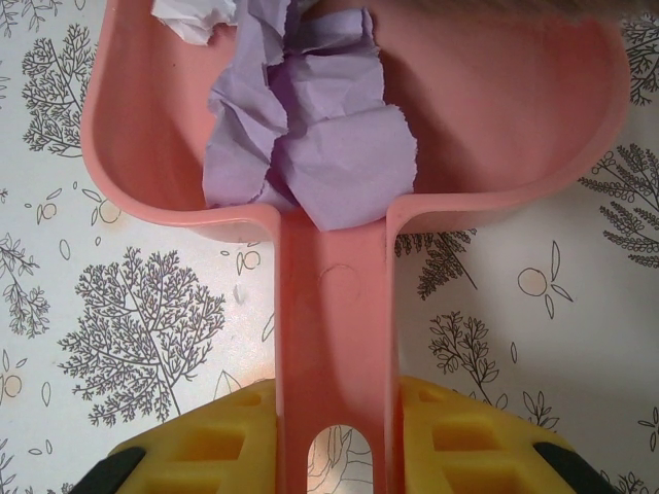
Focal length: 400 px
**Given 30 centimeters, is the dustpan at (495, 134) nearer the camera than that?**
Yes.

**how far away is the big crumpled purple wad at (309, 144) from the white scrap at (191, 16)
Answer in a sentence.**
As the crow flies, the white scrap at (191, 16) to the big crumpled purple wad at (309, 144) is 6.8 centimeters.

**Give the range difference of the white scrap at (191, 16) relative to the big crumpled purple wad at (309, 144). Answer in a sentence.**
The depth of the white scrap at (191, 16) exceeds that of the big crumpled purple wad at (309, 144) by 2.7 centimeters.

